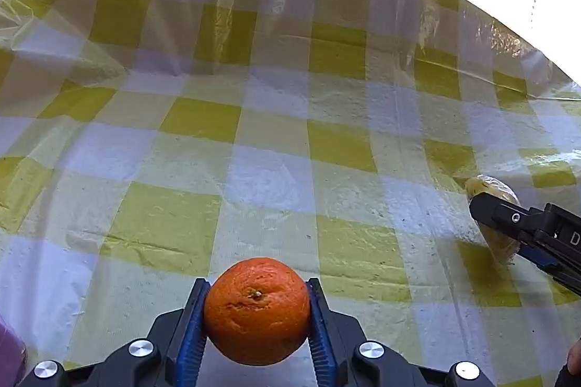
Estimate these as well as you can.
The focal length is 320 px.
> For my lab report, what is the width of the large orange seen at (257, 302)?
3.3 centimetres
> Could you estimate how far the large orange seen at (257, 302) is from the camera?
9.2 centimetres
